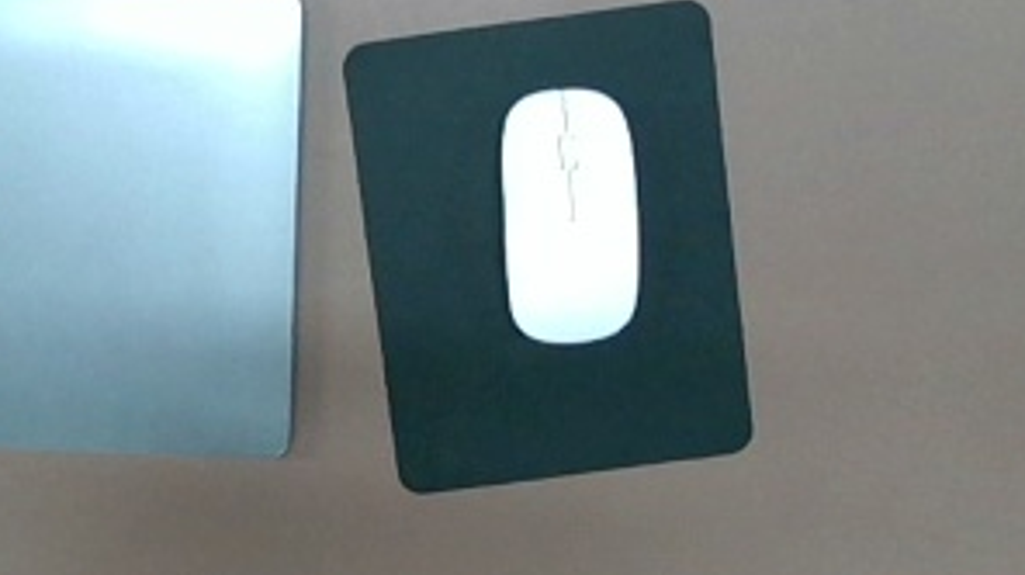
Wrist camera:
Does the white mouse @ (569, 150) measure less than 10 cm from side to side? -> yes
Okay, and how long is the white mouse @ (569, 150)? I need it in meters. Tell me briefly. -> The true length of the white mouse @ (569, 150), not its pixel size, is 0.114 m.
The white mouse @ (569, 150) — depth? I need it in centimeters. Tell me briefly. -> The white mouse @ (569, 150) is at a depth of 59.8 cm.
